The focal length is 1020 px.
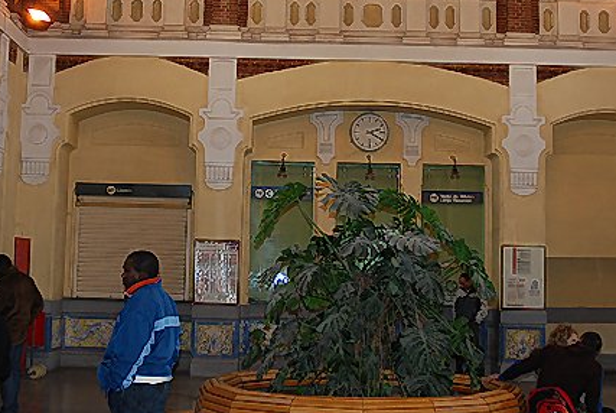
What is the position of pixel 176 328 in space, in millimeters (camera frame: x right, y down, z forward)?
(-744, 686, 5823)

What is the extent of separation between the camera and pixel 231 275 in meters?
15.1

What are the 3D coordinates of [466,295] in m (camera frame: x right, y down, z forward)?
(2.01, 1.12, 13.11)

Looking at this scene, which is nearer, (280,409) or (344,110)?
(280,409)

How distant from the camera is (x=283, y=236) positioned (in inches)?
632

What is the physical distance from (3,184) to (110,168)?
2170 mm

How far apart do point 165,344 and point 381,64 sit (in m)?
10.4

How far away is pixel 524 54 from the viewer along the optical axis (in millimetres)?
15548

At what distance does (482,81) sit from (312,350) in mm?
9357

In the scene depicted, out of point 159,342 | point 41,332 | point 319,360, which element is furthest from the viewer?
point 41,332

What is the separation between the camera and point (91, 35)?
15.5 m

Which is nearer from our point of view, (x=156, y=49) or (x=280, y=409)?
(x=280, y=409)

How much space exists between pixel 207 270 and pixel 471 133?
4.74 metres

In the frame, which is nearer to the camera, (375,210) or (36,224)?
(375,210)

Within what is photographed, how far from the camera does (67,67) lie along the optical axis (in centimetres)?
1557

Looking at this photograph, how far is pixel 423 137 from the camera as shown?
639 inches

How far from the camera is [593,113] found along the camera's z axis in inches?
621

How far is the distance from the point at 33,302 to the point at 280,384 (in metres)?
4.32

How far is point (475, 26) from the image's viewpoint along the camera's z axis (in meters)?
15.6

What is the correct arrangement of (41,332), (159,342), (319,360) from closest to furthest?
(159,342)
(319,360)
(41,332)

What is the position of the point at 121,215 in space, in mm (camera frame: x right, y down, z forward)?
(-2954, 142, 16196)

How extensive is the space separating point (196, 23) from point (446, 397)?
1021 cm

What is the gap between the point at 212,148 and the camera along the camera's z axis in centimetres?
1526
